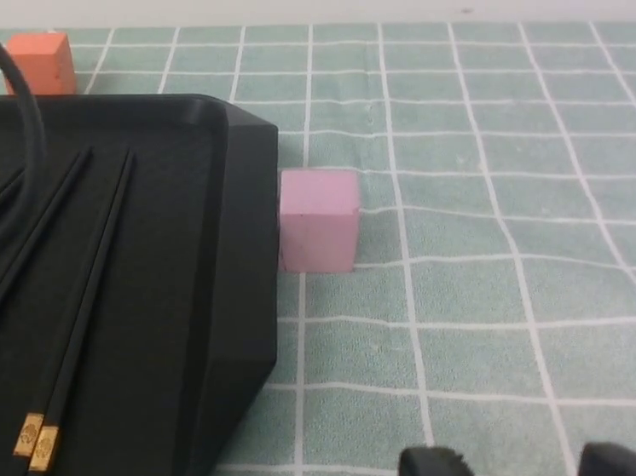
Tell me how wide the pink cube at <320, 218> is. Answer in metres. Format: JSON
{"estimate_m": 0.036}
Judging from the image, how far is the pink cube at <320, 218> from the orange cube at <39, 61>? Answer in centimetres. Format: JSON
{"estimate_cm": 23.3}
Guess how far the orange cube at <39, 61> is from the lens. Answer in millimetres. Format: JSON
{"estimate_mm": 482}
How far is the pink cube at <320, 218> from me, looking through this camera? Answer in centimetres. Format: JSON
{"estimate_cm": 35.1}
